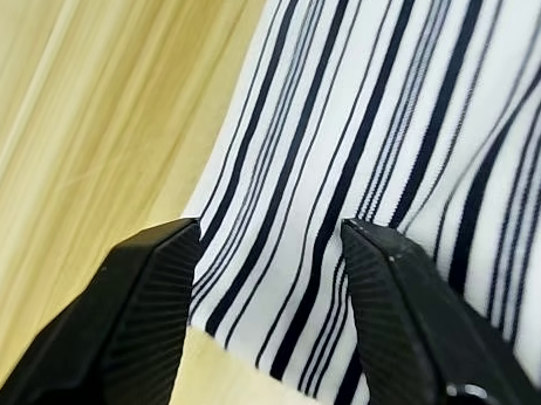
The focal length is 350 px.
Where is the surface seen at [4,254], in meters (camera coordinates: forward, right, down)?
(0.207, -0.152, 0.030)

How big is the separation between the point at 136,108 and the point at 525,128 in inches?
6.02

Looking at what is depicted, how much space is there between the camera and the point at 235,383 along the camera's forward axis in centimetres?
10.5

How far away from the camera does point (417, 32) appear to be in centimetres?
9.9

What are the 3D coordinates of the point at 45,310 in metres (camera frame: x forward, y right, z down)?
(0.173, -0.108, 0.052)

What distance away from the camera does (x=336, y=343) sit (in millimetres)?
92

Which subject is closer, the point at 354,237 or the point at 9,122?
the point at 354,237

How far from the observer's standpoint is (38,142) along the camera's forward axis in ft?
0.705

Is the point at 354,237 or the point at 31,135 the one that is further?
the point at 31,135

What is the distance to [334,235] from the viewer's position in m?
0.101

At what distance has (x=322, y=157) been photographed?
109mm

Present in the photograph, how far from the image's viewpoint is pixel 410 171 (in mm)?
92

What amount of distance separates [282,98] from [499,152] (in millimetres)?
69

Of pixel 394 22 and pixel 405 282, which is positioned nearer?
pixel 405 282

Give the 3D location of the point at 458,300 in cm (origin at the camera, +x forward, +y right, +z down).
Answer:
(5.8, 3.2, 1.6)

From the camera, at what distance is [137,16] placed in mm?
185

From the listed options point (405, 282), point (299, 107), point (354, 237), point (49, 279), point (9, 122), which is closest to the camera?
point (405, 282)

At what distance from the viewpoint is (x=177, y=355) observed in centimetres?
8.5

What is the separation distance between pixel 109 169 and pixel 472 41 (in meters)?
0.153

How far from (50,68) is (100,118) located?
0.076m

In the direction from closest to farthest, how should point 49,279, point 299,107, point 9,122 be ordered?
point 299,107, point 49,279, point 9,122

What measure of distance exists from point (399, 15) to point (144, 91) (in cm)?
11.6

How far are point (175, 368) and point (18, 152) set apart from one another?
0.682 ft
